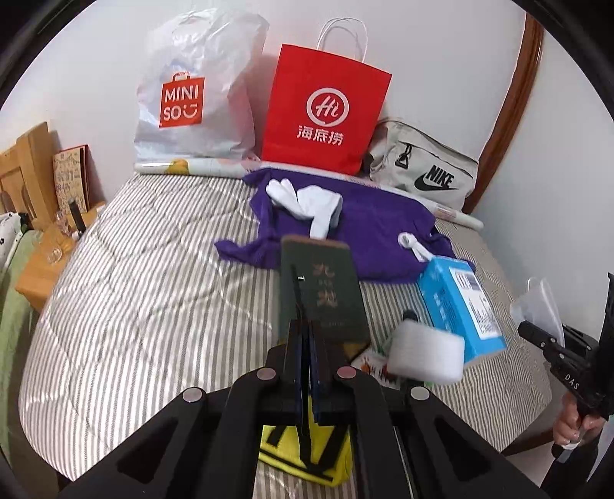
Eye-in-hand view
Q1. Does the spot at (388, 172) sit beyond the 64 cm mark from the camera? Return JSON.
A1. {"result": false}

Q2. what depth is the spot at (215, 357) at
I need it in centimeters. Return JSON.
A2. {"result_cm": 20}

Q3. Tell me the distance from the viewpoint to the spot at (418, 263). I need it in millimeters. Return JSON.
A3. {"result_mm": 313}

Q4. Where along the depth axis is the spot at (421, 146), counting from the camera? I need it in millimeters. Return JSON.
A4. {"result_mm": 458}

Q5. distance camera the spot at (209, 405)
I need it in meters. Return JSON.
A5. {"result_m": 0.06}

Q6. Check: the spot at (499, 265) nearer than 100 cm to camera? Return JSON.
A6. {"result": true}

